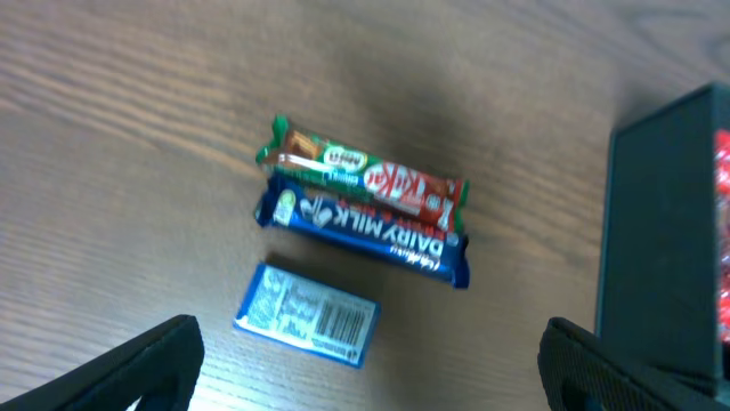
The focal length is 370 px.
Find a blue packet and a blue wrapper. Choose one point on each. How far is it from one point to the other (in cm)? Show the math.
Blue packet: at (294, 312), depth ≈ 21.0 cm
Blue wrapper: at (356, 226), depth ≈ 23.3 cm
Difference across the image ≈ 5.8 cm
Depth difference = 23.3 − 21.0 = 2.3 cm
Straight-line distance = √(difference across the image² + depth difference²) = √(5.8² + 2.3²) = 6.2 cm
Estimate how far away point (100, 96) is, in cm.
24.0
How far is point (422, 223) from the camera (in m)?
0.248
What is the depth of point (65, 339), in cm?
20.6
